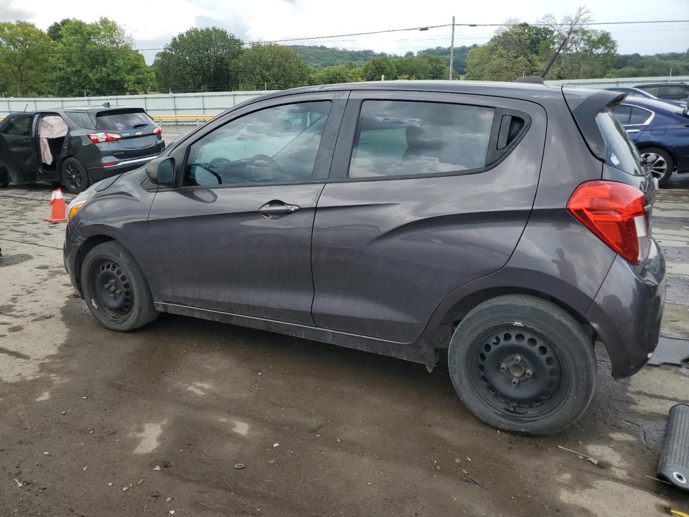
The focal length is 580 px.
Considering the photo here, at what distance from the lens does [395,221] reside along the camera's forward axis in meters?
3.21

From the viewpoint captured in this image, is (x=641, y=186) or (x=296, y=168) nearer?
(x=641, y=186)

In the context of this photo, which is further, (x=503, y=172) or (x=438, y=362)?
(x=438, y=362)

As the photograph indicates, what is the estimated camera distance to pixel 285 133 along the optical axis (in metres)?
3.75

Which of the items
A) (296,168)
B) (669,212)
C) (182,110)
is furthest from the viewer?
(182,110)

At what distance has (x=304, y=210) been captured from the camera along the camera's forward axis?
349 cm

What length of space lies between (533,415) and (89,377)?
9.39 feet

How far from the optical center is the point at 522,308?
2.97m

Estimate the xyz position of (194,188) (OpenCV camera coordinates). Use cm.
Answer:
(-104, -48, 399)

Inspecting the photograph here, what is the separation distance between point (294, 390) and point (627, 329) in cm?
197

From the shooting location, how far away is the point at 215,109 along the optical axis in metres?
38.2

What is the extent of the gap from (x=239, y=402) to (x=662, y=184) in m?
9.86

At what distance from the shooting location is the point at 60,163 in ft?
37.1

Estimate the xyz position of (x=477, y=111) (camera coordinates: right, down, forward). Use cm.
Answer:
(73, -80, 313)

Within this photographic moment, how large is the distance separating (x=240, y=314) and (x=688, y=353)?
3177mm

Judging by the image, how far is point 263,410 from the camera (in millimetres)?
3443

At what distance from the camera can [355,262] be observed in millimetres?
3355

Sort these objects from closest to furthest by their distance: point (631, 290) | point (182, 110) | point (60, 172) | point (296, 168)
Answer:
1. point (631, 290)
2. point (296, 168)
3. point (60, 172)
4. point (182, 110)

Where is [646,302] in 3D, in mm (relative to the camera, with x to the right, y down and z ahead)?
(1479, 215, 2814)

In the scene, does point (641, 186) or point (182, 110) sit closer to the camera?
point (641, 186)

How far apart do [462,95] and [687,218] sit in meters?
6.42

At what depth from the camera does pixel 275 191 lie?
142 inches

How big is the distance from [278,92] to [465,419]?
2.36 m
